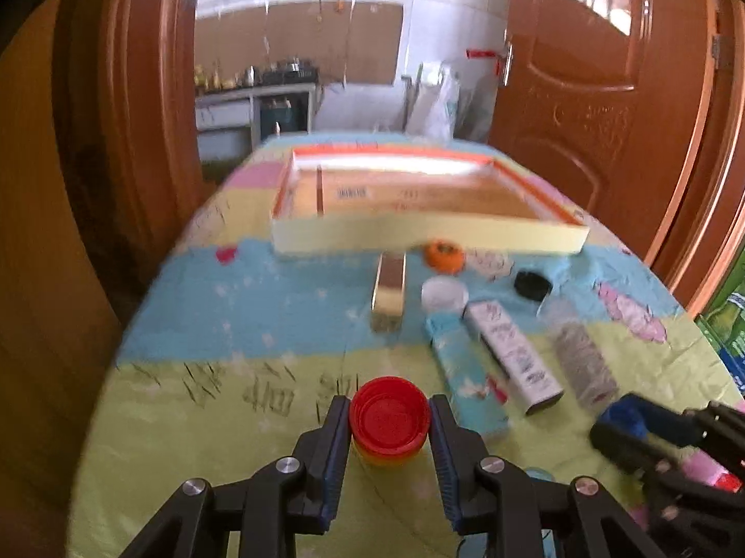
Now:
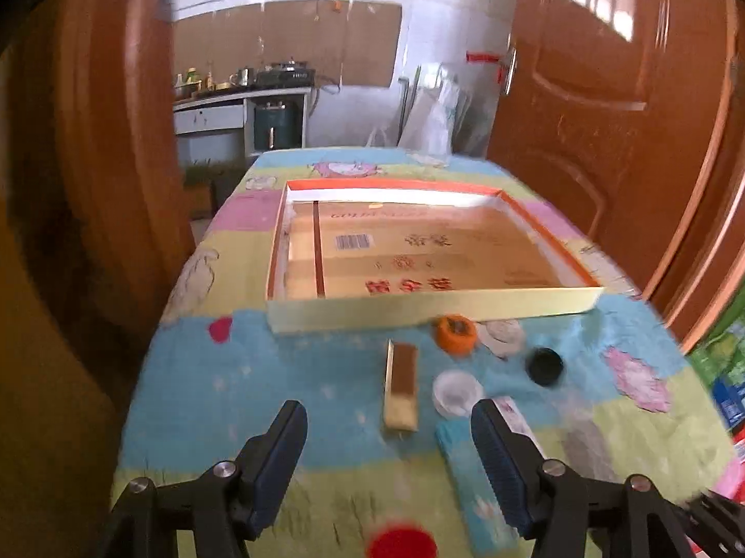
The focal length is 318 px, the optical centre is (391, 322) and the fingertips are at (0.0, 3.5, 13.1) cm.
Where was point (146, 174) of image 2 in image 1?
[170, 137]
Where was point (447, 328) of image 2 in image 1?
[435, 249]
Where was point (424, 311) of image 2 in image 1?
[414, 233]
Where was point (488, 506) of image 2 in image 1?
[477, 388]
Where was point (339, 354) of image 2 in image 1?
[335, 269]
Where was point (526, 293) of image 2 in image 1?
[510, 225]
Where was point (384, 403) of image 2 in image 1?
[374, 298]
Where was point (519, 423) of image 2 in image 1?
[506, 321]
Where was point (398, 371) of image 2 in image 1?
[387, 271]
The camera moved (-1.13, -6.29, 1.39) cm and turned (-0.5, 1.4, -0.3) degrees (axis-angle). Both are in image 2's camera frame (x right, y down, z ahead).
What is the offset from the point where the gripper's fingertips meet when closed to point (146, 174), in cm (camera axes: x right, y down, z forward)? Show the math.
Match in image 1: (170, 137)
Lens distortion: too large to triangulate
Depth by eye ≈ 17.9 cm
Right of the camera ≈ -19.9 cm
Down from the camera ≈ -12.1 cm
Offset = (right, down, depth) - fingertips = (-19.9, -12.1, 17.9) - (0.0, 3.5, 13.1) = (-19.9, -15.6, 4.8) cm
Would closing now pinch that exact spot? no
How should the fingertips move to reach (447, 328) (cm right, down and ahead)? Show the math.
Match in image 1: (435, 249)
Lens distortion: small
With the camera's turn undone = (435, 249) rotated by (0.5, -1.4, 0.3) degrees = (428, 247)
Shift in y = 247 - 328 = -81 px
Pixels from centre = 247 - 322 = -75 px
Depth = (focal length · move down - pixels from centre · move ahead) / shift = (318 · (-6.29) - (-75) · 1.39) / (-81) = (-2000.22 - (-104.25)) / (-81) = -1895.97 / (-81) = 23.4 cm
Right of the camera = (x - centre x) · depth / focal length = (447 - 391) · 23.4 / 318 = 4.1 cm
Down from the camera = (y - centre y) · depth / focal length = (328 - 322) · 23.4 / 318 = 0.4 cm
Offset = (right, down, depth) - fingertips = (4.1, 0.4, 23.4) - (0.0, 3.5, 13.1) = (4.1, -3.1, 10.3) cm
Would closing now pinch that exact spot? no
